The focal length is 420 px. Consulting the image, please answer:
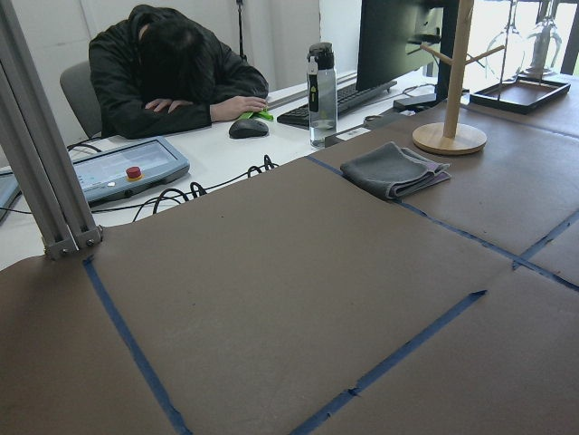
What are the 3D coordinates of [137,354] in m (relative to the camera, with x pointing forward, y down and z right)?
(0.404, 0.129, -0.146)

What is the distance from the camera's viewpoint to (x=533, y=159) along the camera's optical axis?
68.4 centimetres

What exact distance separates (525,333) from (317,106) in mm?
700

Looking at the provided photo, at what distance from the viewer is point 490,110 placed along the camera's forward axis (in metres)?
0.882

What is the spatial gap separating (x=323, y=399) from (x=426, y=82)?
1.239m

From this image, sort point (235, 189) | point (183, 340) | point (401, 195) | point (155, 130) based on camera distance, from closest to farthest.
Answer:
1. point (183, 340)
2. point (401, 195)
3. point (235, 189)
4. point (155, 130)

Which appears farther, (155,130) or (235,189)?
(155,130)

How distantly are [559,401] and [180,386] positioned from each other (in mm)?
314

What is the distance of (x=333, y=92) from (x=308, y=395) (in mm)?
752

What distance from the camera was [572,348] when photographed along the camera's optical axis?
0.374 metres

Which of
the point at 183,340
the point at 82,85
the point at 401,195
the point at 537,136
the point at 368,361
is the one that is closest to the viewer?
the point at 368,361

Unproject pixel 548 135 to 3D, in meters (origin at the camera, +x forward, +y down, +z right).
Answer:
(0.758, -0.152, 0.467)

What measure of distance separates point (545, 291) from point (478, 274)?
66 mm

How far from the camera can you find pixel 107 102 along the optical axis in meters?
1.149

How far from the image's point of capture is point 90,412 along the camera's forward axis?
13.98 inches

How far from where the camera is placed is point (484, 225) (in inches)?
21.35

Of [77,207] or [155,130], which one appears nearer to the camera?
[77,207]

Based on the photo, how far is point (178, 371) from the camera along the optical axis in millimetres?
385

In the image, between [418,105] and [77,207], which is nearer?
[77,207]

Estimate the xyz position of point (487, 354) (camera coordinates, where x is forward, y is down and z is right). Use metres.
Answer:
(0.377, 0.121, 0.177)

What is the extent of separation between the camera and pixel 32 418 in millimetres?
354

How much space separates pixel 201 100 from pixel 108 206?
49.3cm

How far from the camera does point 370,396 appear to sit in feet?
1.151
